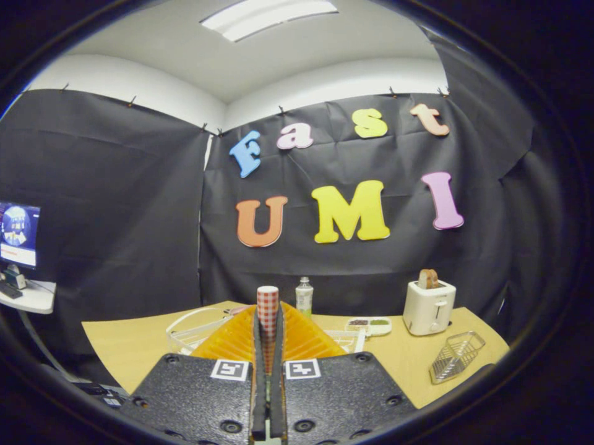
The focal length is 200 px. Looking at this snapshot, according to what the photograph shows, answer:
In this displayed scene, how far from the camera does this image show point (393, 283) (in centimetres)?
77.6

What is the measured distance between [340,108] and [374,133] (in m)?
0.328

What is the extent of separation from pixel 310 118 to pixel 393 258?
1.045m

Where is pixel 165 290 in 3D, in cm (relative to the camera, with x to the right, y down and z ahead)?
(-66.5, 40.7, 80.4)

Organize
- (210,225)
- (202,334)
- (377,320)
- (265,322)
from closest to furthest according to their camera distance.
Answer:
(265,322) → (202,334) → (377,320) → (210,225)

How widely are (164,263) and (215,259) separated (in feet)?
0.966

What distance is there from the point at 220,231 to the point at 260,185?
0.385 m

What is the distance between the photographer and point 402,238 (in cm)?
81.4

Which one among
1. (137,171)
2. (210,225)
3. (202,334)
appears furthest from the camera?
(210,225)

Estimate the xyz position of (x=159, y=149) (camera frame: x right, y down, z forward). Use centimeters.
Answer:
(-81.2, -53.2, 92.4)

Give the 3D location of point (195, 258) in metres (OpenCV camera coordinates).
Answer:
(-0.573, 0.234, 1.019)

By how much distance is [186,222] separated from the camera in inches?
40.17

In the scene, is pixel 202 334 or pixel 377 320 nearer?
pixel 202 334

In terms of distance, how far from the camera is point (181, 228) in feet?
3.228

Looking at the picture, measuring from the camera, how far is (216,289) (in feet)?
3.293

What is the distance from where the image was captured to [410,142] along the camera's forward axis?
862mm

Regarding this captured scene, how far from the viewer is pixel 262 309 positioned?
13.1cm

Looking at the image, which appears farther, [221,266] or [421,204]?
[221,266]

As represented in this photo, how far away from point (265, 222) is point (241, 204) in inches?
8.16

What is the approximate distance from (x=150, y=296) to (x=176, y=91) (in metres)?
2.104

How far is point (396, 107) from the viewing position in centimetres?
91.7

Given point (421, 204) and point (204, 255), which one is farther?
point (204, 255)

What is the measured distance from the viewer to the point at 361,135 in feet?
3.199
